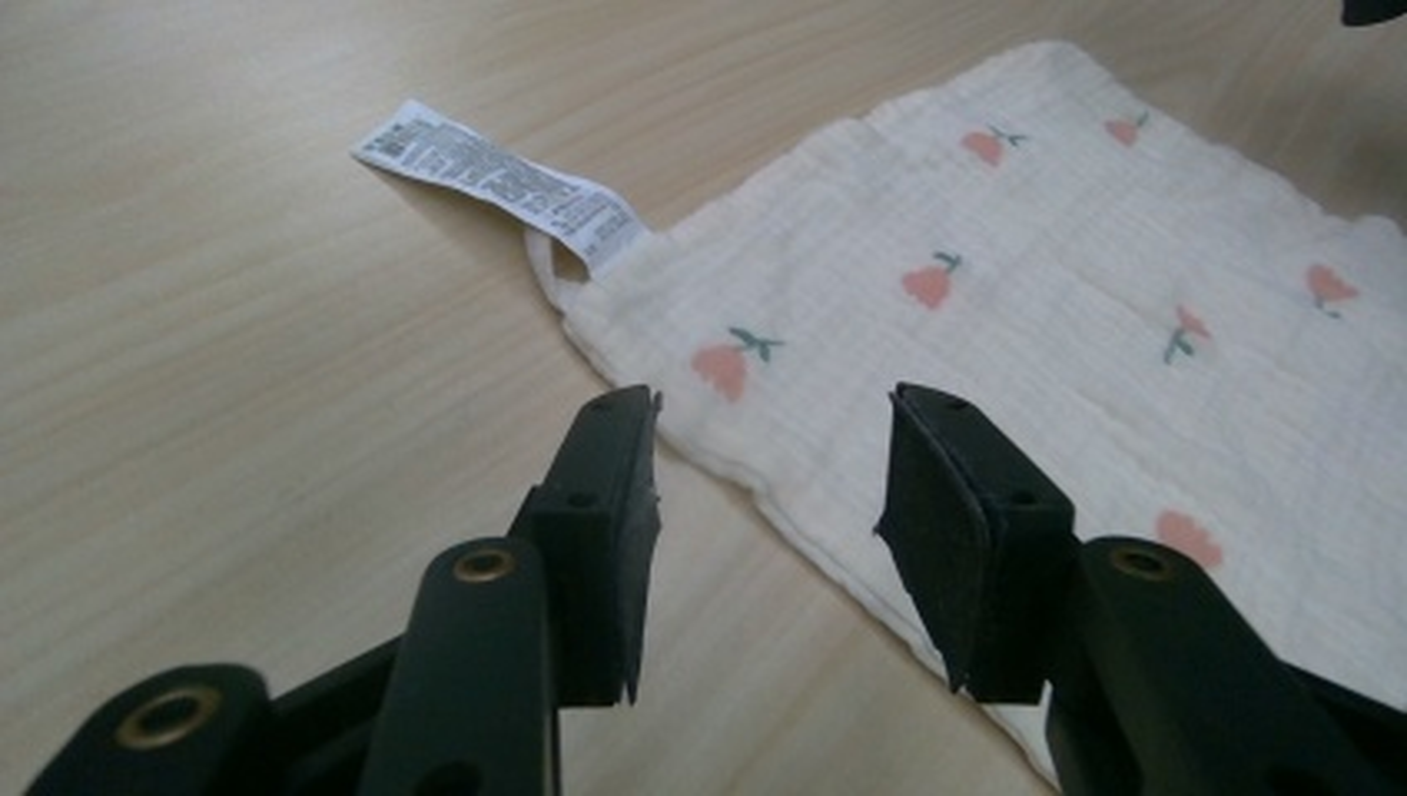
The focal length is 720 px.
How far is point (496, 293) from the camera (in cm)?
19.6
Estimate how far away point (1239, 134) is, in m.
0.309
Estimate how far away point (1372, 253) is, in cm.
27.9
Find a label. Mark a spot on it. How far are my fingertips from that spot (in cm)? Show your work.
Where the fingertips would meet: pixel (765, 446), depth ≈ 11.4 cm
Label: pixel (502, 174), depth ≈ 21.8 cm
Ahead = object depth - fingertip depth = 21.8 - 11.4 = 10.4 cm
Right of the fingertips ≈ -7.1 cm
Down from the fingertips ≈ -7.6 cm
Straight-line distance = √(ahead² + right² + down²) = √(10.4² + (-7.1)² + (-7.6)²) = 14.7 cm
